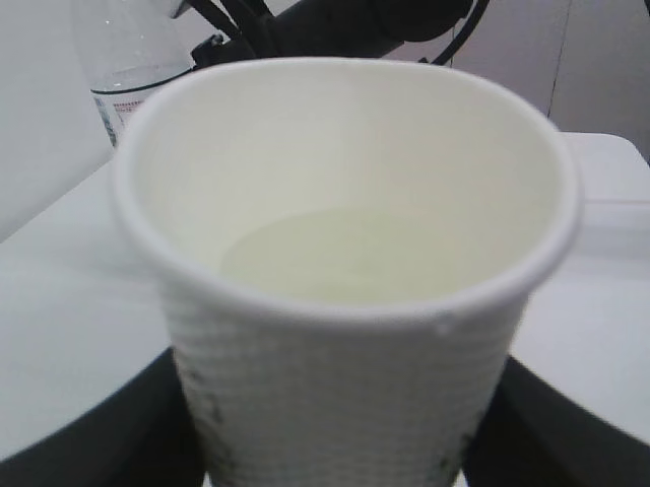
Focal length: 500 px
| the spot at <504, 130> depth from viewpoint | 0.104 metres. |
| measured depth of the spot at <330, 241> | 0.141 metres. |
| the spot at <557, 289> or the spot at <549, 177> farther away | The spot at <557, 289>. |
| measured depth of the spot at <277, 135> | 0.126 metres. |
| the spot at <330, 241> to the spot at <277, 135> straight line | 0.034 metres. |
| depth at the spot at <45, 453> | 0.069 metres. |
